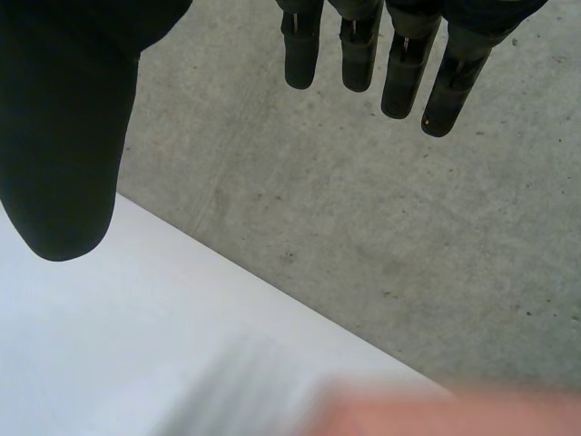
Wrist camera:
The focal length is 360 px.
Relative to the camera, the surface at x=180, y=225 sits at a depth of 77.5 cm.
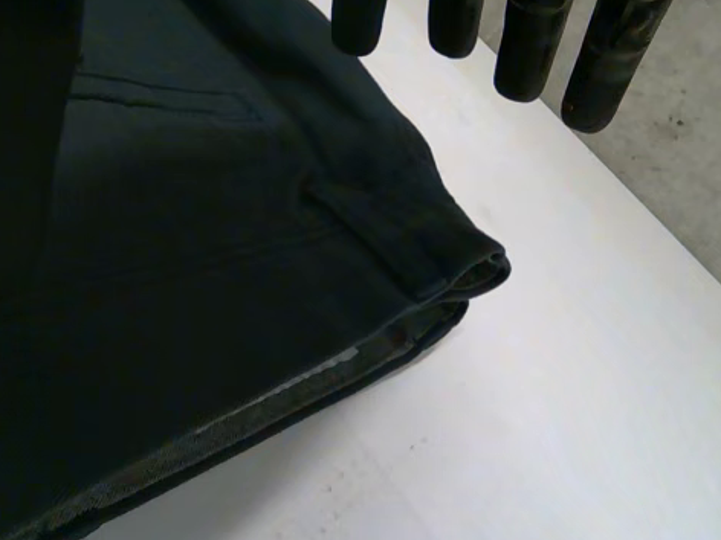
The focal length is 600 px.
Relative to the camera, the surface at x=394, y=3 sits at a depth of 57.7 cm.
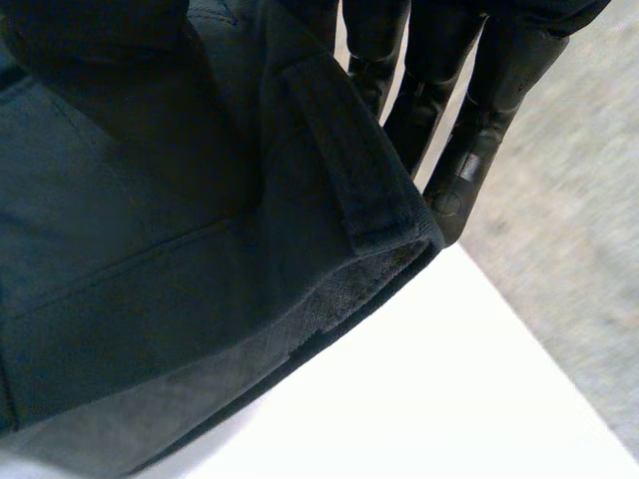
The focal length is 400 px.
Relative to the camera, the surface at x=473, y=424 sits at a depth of 40.1 cm.
